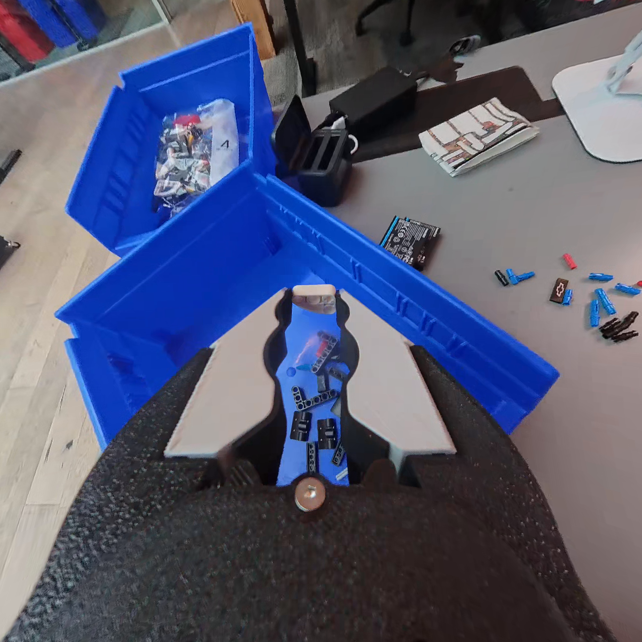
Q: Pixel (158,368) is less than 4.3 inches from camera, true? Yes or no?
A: No
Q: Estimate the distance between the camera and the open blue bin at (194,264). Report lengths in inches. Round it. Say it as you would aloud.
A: Eleven inches
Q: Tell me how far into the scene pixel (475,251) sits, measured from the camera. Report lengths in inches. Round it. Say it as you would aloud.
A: Eleven inches
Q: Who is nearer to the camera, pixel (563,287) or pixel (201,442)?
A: Pixel (201,442)
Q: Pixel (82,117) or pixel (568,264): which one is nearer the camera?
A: Pixel (568,264)
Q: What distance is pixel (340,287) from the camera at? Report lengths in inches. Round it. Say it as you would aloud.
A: Eleven inches
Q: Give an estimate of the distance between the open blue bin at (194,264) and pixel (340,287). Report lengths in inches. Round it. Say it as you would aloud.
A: Six inches
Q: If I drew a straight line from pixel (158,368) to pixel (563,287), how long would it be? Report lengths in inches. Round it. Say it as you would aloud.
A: Fifteen inches
